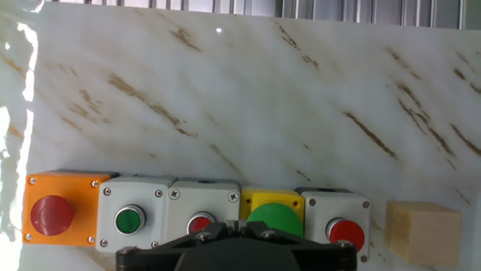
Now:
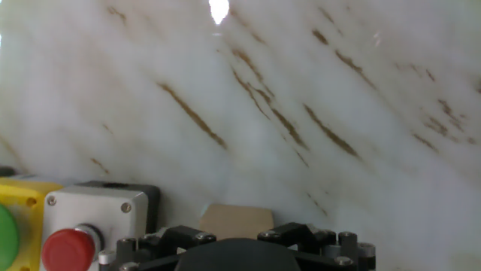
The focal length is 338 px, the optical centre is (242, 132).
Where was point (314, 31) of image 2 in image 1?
[455, 70]
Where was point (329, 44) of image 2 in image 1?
[466, 79]
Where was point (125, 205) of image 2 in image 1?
[365, 202]
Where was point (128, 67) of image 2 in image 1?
[321, 100]
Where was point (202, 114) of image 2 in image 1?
[377, 134]
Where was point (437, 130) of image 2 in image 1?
out of view
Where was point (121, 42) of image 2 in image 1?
[314, 82]
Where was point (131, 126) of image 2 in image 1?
[325, 145]
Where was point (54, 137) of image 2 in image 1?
[267, 155]
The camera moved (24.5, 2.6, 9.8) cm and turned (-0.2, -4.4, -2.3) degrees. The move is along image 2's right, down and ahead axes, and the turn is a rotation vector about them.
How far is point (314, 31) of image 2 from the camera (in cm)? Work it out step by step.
Match in image 1: (455, 70)
Lens distortion: small
Without the rotation = (455, 70) rotated by (0.2, 4.4, 2.3) degrees = (496, 75)
Disparity in x = 496 - 314 = 182 px
Pixels from centre = 496 - 242 = 254 px
Depth = (focal length * move right - pixels from centre * move ahead) / disparity = (338 * 24.5 - 254 * 9.8) / 182 = (8281 - 2489.2) / 182 = 5791.8 / 182 = 31.8 cm
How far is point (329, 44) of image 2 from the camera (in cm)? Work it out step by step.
Match in image 1: (466, 79)
Lens distortion: small
Without the rotation = (466, 79) rotated by (0.2, 4.4, 2.3) degrees = (508, 85)
Disparity in x = 508 - 329 = 179 px
Pixels from centre = 508 - 242 = 266 px
Depth = (focal length * move right - pixels from centre * move ahead) / disparity = (338 * 24.5 - 266 * 9.8) / 179 = (8281 - 2606.8) / 179 = 5674.2 / 179 = 31.7 cm
